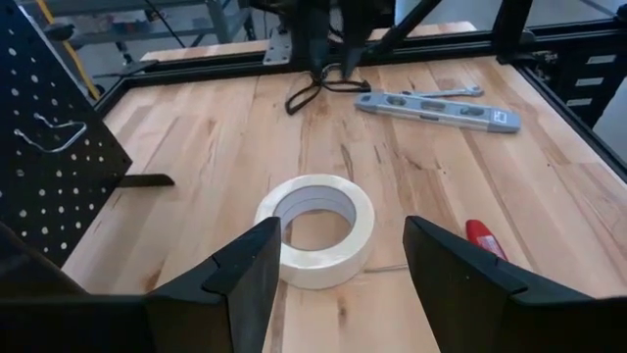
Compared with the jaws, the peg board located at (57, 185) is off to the left.
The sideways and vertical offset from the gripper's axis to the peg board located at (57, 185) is 267 mm to the left and 56 mm down.
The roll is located 166 mm from the end effector's fingertips.
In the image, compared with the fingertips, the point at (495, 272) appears lower.
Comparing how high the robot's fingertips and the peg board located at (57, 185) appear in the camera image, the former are lower.
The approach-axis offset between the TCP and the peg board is 192 mm.
